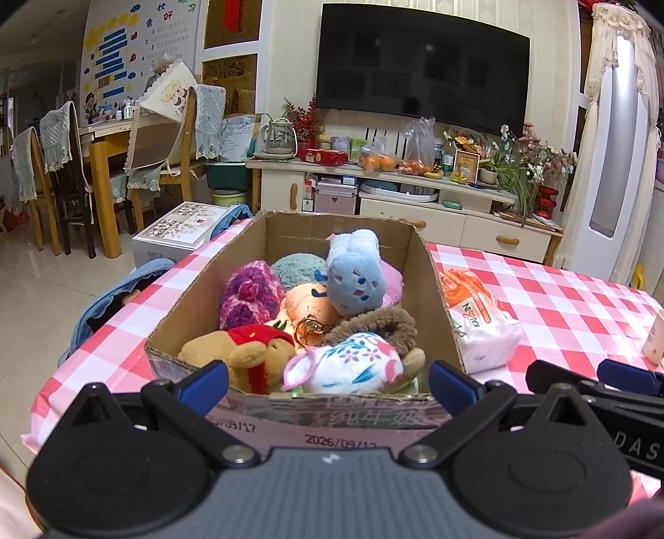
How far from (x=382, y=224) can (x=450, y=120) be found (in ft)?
4.440

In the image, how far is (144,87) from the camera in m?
1.531

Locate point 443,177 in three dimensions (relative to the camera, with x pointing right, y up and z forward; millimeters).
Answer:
(561, 568, 1395)

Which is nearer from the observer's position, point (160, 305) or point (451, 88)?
point (160, 305)

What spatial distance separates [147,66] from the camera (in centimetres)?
144.5

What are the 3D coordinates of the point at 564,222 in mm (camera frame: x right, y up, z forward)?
(1232, 368, 1265)

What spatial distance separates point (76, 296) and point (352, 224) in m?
1.363

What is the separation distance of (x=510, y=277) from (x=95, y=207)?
1.819 meters

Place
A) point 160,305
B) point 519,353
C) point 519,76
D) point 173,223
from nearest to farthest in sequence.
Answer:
point 519,353
point 160,305
point 173,223
point 519,76

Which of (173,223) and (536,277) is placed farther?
(173,223)

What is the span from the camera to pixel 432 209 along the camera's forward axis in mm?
1360

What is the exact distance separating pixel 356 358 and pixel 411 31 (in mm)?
1713

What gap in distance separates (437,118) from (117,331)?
1.619 meters

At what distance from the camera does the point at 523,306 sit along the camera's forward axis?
42.1cm

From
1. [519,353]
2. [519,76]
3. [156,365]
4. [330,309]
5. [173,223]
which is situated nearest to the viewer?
[156,365]

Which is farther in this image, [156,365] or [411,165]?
[411,165]

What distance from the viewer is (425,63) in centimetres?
120.5

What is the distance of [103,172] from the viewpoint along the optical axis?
44.38 inches

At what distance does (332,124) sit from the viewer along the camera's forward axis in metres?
1.507

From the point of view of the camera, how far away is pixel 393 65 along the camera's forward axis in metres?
1.248

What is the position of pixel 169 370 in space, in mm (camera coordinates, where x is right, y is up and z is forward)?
(-97, -48, 165)

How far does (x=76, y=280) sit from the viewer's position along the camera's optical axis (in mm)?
1167

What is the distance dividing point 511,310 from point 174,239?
2.006 feet
